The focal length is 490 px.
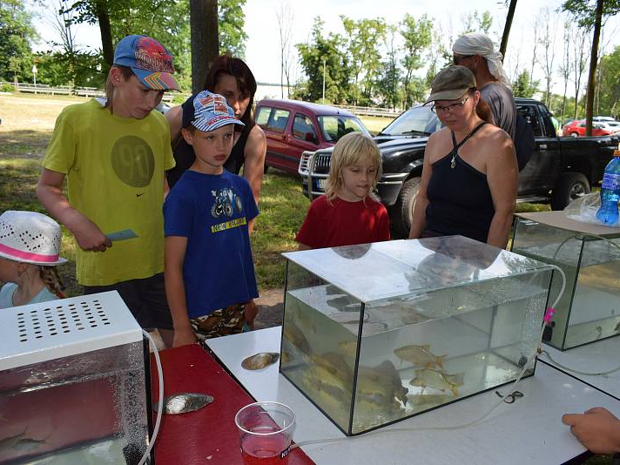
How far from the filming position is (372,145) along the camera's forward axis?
8.35 ft

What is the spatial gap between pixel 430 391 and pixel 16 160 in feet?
40.2

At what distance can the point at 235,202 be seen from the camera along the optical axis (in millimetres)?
2249

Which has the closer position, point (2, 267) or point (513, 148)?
point (2, 267)

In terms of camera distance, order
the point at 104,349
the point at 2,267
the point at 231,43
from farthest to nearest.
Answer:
1. the point at 231,43
2. the point at 2,267
3. the point at 104,349

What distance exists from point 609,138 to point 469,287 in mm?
9729

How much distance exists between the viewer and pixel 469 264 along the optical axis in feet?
5.41

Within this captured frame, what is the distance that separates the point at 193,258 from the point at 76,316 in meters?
1.06

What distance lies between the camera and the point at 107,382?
1065 millimetres

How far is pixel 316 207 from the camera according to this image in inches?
102

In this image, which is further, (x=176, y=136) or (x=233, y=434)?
(x=176, y=136)

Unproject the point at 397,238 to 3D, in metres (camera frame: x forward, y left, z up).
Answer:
(6.80, -1.22, -0.08)

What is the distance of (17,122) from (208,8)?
57.5ft

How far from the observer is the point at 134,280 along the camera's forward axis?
7.95 ft

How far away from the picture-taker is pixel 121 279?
2.34 metres

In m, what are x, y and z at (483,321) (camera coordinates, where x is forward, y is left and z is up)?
(1.56, -0.56, -0.29)

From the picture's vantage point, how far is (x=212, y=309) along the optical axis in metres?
2.20

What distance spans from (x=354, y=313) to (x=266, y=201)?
302 inches

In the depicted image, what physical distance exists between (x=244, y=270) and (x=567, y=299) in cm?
139

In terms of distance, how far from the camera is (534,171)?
8.29 meters

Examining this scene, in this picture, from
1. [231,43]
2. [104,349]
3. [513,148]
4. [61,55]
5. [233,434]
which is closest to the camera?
[104,349]

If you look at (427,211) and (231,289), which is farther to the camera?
(427,211)

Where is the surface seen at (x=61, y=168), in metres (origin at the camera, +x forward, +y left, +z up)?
(2.11, 1.05, 0.27)
